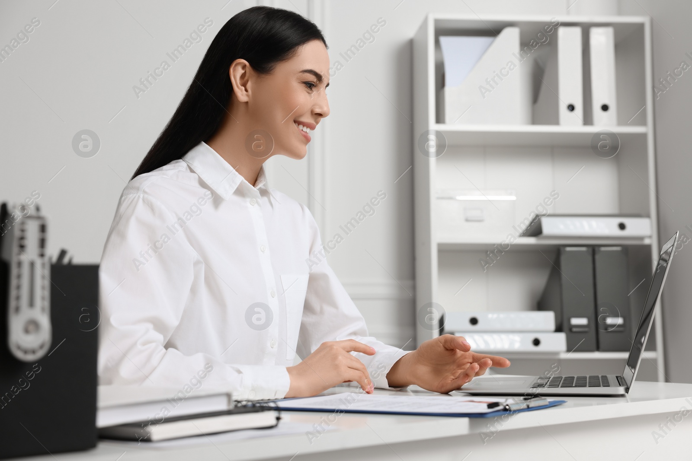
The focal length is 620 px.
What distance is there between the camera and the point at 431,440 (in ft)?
2.03

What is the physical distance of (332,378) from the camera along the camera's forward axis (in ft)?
3.10

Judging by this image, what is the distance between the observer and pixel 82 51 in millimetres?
2326

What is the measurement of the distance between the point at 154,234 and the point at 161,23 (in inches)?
64.1

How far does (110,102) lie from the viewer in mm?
2309

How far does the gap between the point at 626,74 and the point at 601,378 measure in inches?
73.3

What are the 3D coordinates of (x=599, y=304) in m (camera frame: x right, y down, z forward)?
(0.91, 0.27, 2.20)

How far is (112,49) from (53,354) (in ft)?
7.07

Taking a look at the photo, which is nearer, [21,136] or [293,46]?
[293,46]

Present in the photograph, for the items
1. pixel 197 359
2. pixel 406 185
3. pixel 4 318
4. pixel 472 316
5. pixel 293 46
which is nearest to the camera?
pixel 4 318

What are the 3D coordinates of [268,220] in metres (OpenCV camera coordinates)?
(-0.17, -0.02, 1.38)

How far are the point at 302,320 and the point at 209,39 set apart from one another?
4.76 feet

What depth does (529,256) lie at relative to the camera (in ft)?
8.23

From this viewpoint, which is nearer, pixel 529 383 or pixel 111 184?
pixel 529 383

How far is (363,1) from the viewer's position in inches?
101

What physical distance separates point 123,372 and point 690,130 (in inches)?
82.4

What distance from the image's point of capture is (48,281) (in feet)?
1.48

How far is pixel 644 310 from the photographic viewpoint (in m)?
1.11

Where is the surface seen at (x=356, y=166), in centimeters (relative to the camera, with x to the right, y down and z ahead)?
(4, -26, 249)

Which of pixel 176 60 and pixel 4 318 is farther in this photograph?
pixel 176 60

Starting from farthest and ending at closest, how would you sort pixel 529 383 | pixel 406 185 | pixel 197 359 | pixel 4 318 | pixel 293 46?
pixel 406 185, pixel 293 46, pixel 529 383, pixel 197 359, pixel 4 318

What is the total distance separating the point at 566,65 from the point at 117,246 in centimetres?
192

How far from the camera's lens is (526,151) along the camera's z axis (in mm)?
2562
